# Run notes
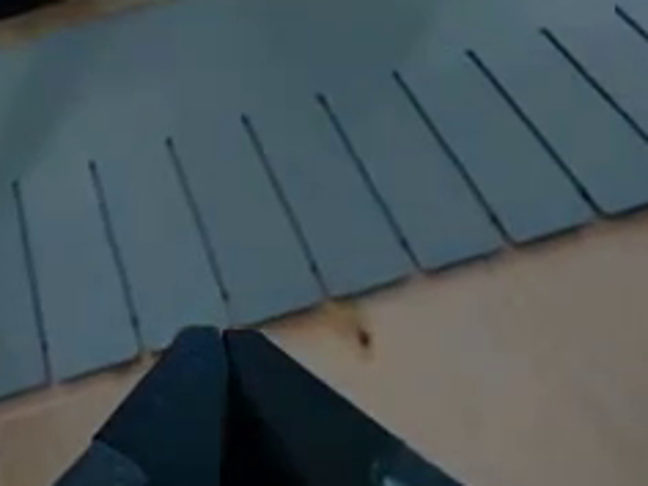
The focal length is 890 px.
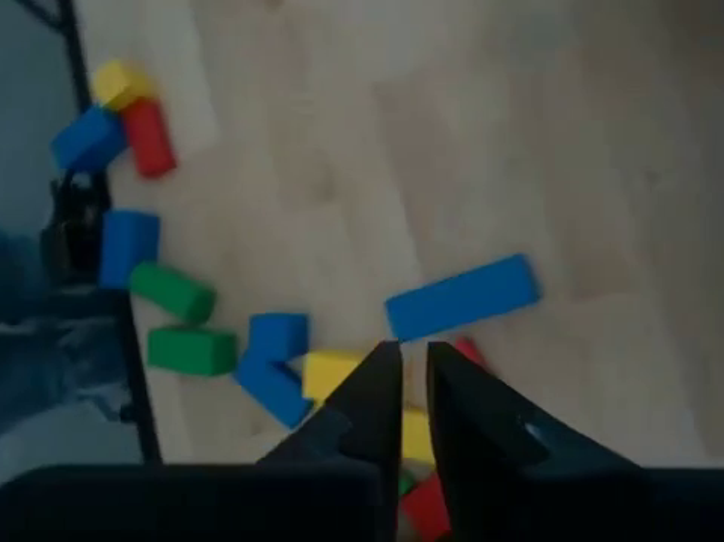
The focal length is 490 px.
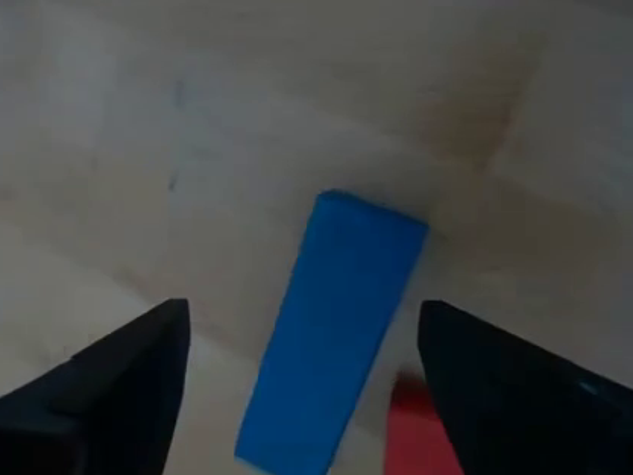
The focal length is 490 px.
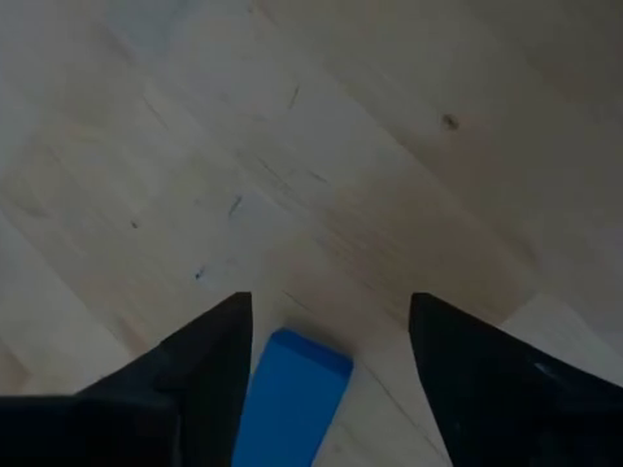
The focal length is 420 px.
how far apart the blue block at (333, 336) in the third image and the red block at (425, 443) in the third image 1.5 inches
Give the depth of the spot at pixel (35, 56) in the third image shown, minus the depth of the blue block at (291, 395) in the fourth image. 0.9 inches
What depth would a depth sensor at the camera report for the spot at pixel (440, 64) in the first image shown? 15.3 inches
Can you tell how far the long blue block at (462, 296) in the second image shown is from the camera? 11.6 inches
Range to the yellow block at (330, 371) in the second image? 12.3 inches
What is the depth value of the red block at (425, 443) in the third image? 5.4 inches
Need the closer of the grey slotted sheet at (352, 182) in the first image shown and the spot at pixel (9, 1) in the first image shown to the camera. The grey slotted sheet at (352, 182) in the first image shown
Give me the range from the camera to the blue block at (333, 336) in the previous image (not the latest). 5.4 inches
